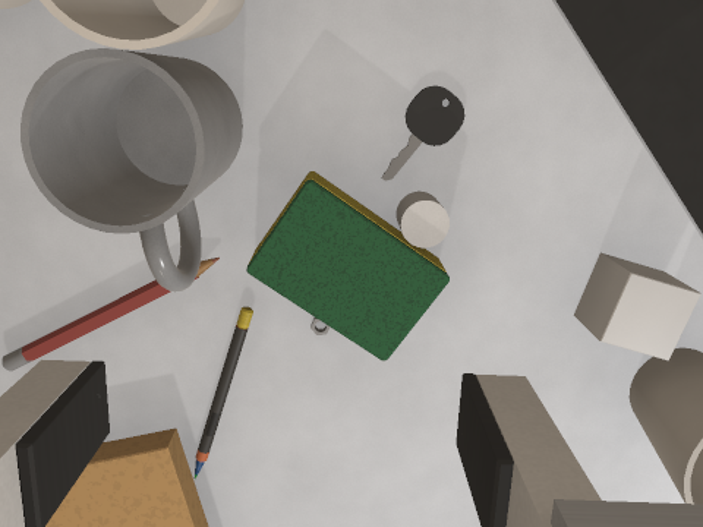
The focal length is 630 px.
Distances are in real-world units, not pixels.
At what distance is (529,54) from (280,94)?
125mm

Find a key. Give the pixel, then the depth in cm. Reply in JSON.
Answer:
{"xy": [428, 123], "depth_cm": 32.0}

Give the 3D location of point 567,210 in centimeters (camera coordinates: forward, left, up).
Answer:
(33.8, -11.4, 2.8)

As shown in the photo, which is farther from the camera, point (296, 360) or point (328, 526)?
point (328, 526)

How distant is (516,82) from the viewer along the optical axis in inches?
12.55

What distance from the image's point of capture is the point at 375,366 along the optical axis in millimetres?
361

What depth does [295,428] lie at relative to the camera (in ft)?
1.217

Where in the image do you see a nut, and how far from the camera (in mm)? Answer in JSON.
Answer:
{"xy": [317, 330], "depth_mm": 350}

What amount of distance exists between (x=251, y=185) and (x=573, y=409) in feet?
0.738

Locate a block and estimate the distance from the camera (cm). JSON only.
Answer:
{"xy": [636, 306], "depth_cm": 31.4}

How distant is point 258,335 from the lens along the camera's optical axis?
0.354 m

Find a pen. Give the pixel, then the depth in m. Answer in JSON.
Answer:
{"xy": [223, 387], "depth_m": 0.355}

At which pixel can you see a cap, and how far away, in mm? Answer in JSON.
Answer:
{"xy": [422, 220], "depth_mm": 311}

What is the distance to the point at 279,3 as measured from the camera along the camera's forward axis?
30.6cm

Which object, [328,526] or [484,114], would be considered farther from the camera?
[328,526]

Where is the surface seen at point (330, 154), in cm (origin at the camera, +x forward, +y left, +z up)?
(32.7, 1.1, 5.6)

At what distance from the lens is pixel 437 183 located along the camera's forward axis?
13.08 inches

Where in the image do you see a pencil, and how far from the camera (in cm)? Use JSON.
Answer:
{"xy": [90, 322], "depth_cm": 34.0}

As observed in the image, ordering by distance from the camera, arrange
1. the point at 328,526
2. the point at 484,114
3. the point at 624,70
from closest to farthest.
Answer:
the point at 484,114 → the point at 328,526 → the point at 624,70

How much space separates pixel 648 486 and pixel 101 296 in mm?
341

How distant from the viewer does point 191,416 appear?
14.46 inches

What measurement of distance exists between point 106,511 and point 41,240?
158 mm

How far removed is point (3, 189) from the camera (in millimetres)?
328
